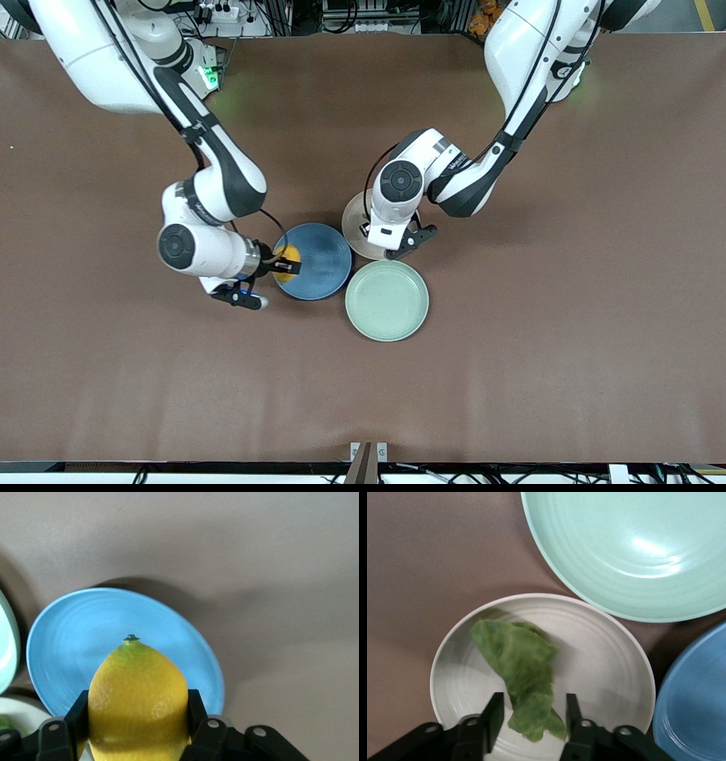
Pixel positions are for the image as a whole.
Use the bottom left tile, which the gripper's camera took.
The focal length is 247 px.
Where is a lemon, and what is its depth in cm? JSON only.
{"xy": [137, 697], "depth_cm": 12.8}
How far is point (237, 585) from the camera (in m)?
0.210
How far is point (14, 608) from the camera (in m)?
0.280
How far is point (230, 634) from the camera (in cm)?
22.8
